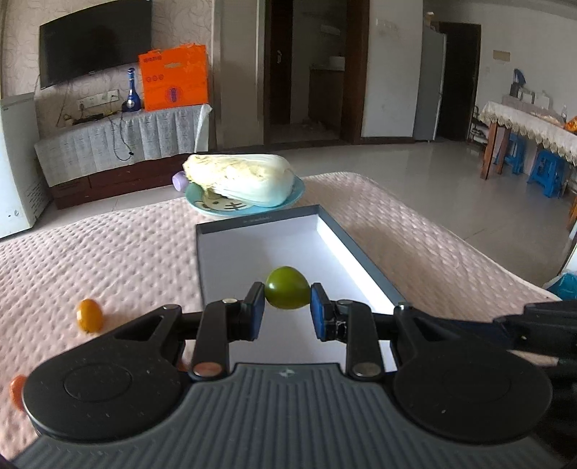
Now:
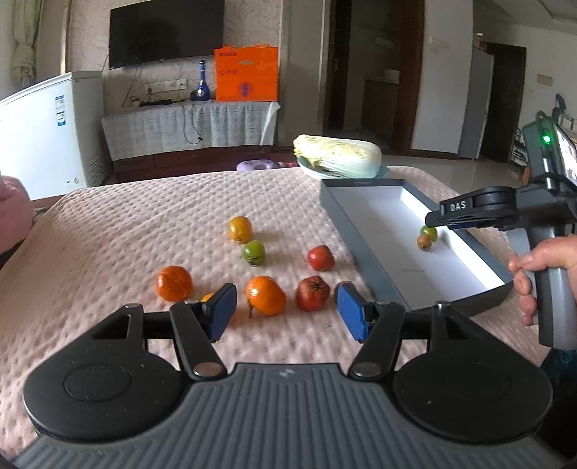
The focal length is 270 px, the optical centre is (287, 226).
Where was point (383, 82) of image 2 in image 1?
[329, 70]
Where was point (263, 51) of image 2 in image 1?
[190, 51]
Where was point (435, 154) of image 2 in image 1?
[388, 141]
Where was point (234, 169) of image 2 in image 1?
[170, 181]
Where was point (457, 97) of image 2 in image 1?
[408, 80]
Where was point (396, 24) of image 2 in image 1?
[342, 10]
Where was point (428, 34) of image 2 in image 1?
[374, 16]
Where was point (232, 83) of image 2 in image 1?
[160, 89]
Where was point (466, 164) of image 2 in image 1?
[422, 146]
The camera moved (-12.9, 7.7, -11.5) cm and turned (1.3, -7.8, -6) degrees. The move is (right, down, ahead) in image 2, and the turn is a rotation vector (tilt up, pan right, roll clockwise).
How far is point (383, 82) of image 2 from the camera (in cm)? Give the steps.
Same point in image 1: (329, 70)
Lens distortion: too large to triangulate
Estimated depth: about 285.2 cm
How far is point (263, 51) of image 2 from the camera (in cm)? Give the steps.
Same point in image 1: (190, 51)
Lens distortion: too large to triangulate
Estimated depth: about 142.9 cm
